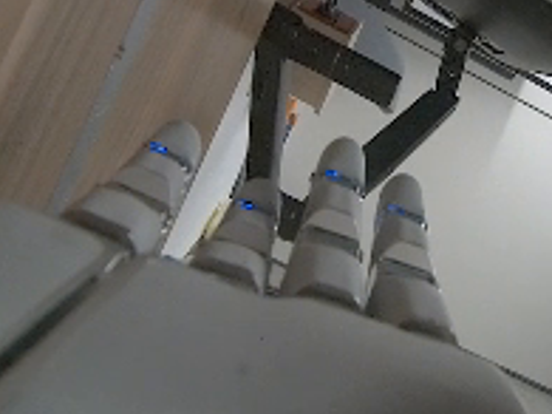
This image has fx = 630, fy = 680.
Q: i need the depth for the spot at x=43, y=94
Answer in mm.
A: 260 mm
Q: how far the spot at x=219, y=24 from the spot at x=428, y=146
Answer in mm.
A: 1870 mm
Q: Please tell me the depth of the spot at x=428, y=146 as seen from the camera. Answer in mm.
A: 2198 mm
